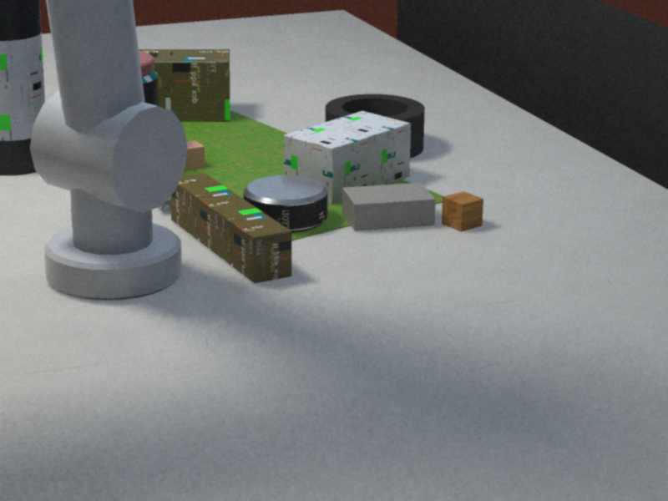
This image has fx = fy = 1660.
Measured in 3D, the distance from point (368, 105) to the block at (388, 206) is 0.31 m.
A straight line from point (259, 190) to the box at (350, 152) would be 0.12 m long.
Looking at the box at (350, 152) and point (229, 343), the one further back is the box at (350, 152).
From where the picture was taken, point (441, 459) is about 1.21 m away.
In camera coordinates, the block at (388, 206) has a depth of 1.66 m.
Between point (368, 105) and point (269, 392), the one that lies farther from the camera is point (368, 105).
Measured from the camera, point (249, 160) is 1.87 m away.
